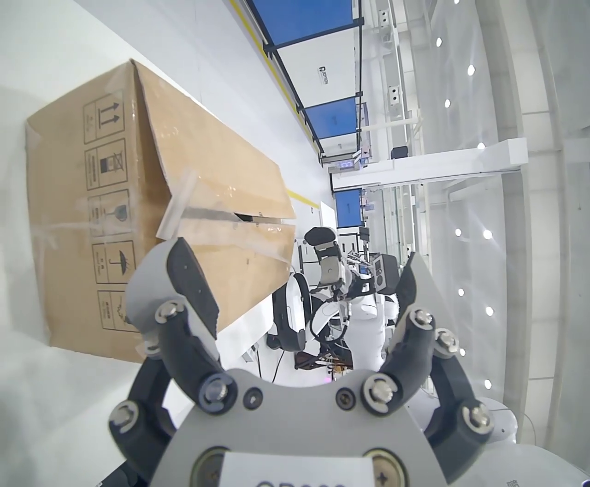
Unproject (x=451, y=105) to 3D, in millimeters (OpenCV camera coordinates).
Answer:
(3711, -3424, 5204)

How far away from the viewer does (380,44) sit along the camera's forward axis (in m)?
4.629

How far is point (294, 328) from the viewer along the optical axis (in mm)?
1901

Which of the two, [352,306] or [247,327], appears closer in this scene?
[352,306]

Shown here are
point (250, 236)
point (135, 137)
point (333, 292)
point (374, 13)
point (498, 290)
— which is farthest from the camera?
point (498, 290)

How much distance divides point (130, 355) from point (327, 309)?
1.892 m

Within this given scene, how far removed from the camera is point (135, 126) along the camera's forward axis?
0.150 metres

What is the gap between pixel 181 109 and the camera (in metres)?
0.193

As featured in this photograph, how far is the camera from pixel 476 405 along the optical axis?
0.062 metres

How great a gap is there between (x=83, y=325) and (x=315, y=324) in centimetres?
195.2

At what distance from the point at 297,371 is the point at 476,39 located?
7244mm

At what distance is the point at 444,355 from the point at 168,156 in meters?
0.210

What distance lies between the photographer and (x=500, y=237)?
5119mm

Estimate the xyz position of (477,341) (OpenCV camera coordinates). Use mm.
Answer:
(4652, 2591, 5541)

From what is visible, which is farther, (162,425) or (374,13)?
(374,13)

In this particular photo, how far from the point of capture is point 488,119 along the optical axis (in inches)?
181.52

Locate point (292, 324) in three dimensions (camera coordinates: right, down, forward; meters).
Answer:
(-0.071, 0.700, 1.891)

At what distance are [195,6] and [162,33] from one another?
527mm

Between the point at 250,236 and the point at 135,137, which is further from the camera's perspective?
the point at 250,236

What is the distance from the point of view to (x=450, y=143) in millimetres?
5364

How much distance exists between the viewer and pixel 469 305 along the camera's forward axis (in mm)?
5629

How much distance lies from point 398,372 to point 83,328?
25.0cm

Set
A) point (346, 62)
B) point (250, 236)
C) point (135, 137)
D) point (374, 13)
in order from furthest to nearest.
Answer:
point (374, 13), point (346, 62), point (250, 236), point (135, 137)
